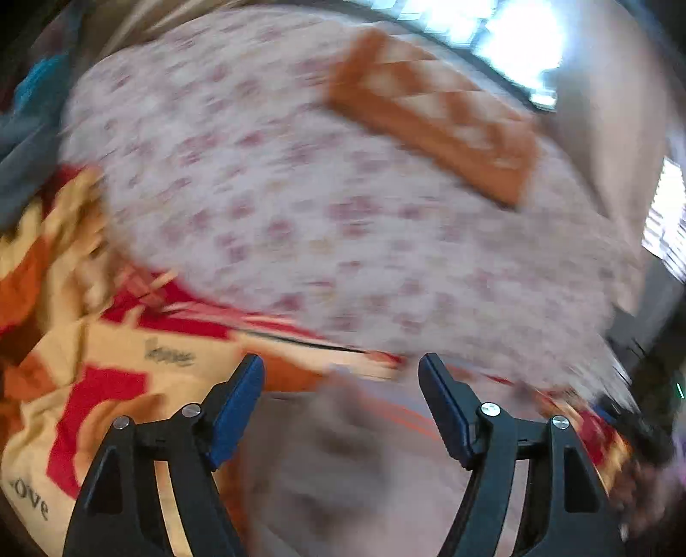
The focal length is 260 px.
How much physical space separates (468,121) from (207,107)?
0.416 meters

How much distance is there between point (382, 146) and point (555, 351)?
620mm

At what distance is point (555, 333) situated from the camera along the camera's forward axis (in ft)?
1.591

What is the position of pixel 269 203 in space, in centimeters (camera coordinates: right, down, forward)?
(-9.6, -11.0, 32.4)

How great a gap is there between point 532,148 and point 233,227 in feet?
1.852

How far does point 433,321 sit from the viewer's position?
15.21 inches

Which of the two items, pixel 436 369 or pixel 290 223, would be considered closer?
pixel 436 369

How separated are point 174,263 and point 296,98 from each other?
0.287 metres

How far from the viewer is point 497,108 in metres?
0.343

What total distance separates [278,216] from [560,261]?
62.9 cm

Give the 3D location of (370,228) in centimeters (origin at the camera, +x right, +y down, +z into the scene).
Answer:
(3.7, -8.2, 35.6)

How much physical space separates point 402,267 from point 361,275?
0.210 ft

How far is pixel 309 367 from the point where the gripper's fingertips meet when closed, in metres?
0.178

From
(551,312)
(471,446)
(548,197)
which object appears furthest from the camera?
(551,312)

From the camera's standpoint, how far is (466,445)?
62 millimetres

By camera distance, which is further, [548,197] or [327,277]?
[548,197]

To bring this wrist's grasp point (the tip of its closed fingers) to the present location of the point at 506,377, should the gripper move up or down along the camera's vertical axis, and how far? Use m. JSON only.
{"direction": "down", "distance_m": 0.154}

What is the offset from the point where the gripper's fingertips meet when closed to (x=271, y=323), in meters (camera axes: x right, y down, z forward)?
(-0.090, 0.011, 0.191)

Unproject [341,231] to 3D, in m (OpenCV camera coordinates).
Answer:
(-0.003, -0.075, 0.346)

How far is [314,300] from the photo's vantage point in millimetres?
343

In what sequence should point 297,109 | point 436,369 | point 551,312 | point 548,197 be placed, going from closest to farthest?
point 436,369
point 297,109
point 548,197
point 551,312

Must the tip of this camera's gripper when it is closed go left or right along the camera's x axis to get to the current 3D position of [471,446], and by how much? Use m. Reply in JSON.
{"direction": "right", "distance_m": 0.038}

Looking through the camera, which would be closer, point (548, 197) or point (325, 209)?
point (325, 209)

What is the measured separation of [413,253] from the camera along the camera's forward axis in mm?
375

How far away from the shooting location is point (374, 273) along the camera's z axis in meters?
0.359

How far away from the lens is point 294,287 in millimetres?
335

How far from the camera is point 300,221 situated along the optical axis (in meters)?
0.333
